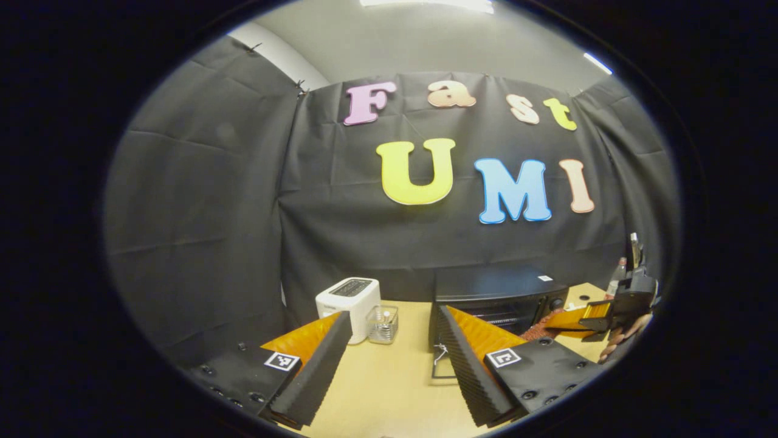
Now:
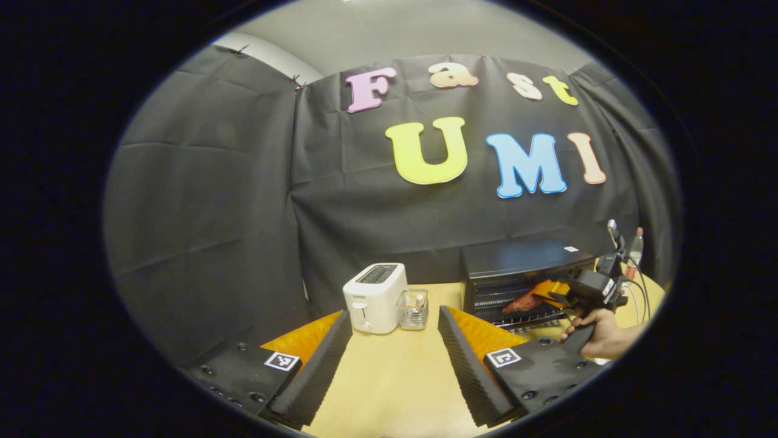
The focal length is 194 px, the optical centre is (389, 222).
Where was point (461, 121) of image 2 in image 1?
[451, 144]
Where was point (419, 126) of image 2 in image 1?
[410, 146]
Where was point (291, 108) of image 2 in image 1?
[290, 114]
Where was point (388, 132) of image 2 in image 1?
[379, 149]
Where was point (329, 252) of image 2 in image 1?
[309, 261]
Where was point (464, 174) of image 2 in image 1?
[448, 197]
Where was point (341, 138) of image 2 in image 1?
[334, 150]
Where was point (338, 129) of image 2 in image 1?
[332, 140]
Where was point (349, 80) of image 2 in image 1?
[349, 91]
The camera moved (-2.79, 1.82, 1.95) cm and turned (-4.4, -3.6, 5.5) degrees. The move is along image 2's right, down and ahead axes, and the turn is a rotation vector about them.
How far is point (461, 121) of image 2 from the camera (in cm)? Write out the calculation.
In image 1: (451, 144)
Lens distortion: too large to triangulate
Depth by eye ≈ 73.4 cm
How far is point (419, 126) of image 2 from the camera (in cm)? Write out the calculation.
In image 1: (410, 146)
Lens distortion: too large to triangulate
Depth by eye ≈ 78.2 cm
